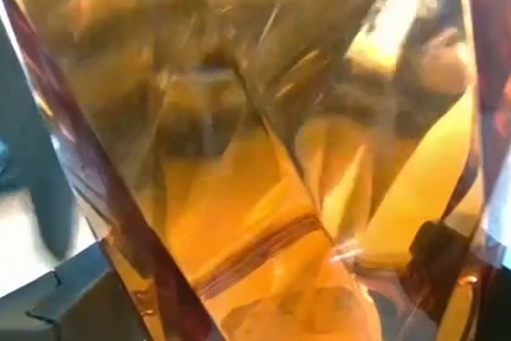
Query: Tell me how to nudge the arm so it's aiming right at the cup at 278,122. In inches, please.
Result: 0.3 inches to the left; 1.6 inches up.
